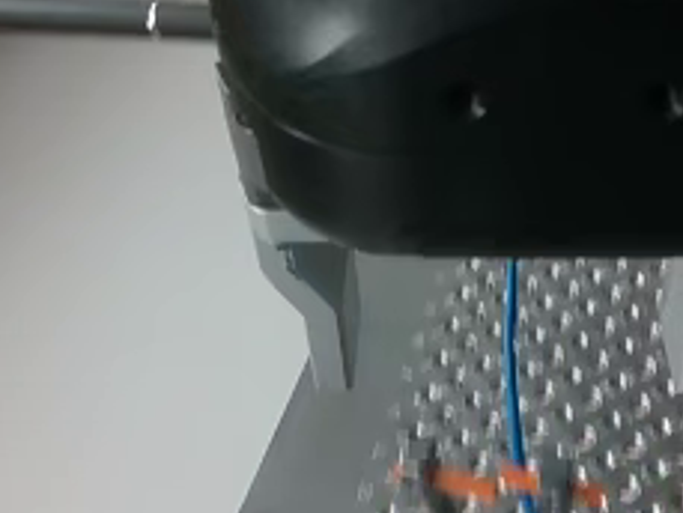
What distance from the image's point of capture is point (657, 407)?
0.360 m

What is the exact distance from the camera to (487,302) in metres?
0.424

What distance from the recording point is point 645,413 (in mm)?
362

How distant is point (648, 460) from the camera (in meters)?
0.344

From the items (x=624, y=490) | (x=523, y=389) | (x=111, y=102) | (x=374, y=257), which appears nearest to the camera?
(x=624, y=490)

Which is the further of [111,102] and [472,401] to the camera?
[111,102]

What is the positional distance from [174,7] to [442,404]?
0.467 metres

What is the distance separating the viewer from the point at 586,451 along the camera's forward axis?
1.163ft

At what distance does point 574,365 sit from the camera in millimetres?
386

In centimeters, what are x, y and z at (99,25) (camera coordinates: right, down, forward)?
(-18.9, -18.2, 76.5)

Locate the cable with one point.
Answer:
(511, 368)

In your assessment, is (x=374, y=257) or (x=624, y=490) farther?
(x=374, y=257)

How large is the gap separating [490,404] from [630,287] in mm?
91

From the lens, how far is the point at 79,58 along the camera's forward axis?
71.19 inches

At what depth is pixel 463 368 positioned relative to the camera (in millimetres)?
398

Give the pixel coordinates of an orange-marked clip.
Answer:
[496,487]

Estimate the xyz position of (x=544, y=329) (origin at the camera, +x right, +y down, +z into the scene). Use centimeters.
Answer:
(9.2, 3.3, 40.5)

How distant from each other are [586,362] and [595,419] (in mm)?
30
